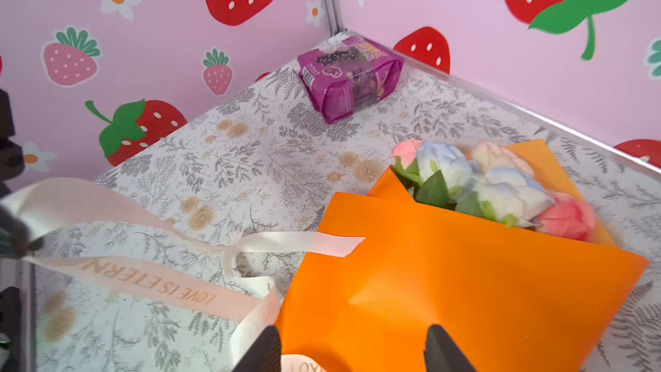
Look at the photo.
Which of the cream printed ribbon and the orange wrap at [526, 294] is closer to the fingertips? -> the cream printed ribbon
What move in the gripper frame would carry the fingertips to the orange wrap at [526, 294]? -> right by 6.4 inches / down by 4.6 inches / forward by 5.0 inches
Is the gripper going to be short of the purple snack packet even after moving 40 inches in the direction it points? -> no
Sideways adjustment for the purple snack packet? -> right by 0.1 inches
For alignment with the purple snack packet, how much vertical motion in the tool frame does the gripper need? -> up by 1.0 inches
